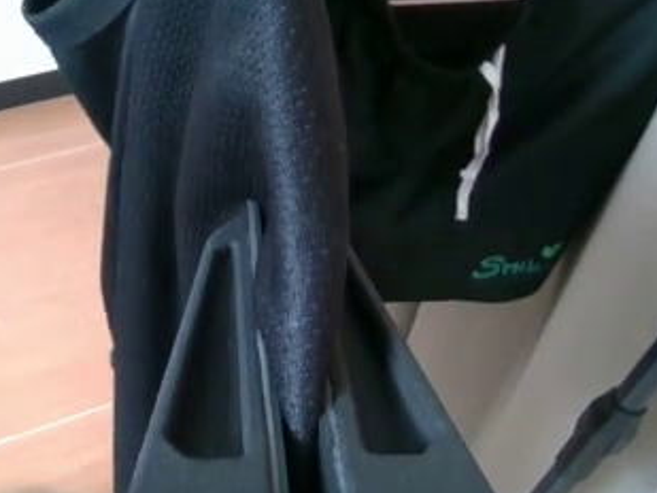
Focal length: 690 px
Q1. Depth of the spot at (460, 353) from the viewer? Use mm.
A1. approx. 1000 millimetres

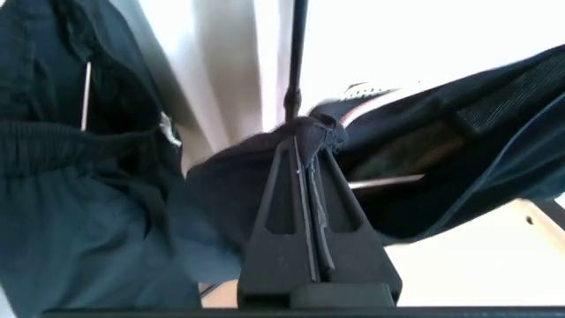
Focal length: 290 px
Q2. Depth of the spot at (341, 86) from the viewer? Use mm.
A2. approx. 1080 millimetres

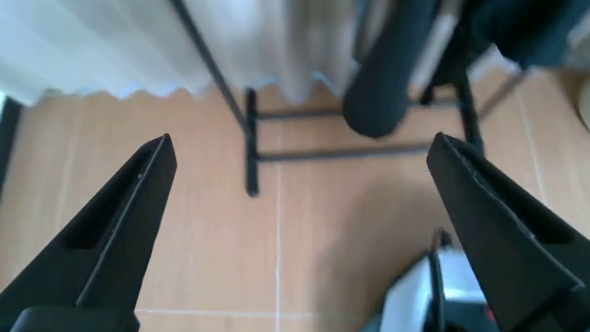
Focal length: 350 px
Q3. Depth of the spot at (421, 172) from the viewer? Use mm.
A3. approx. 1169 millimetres

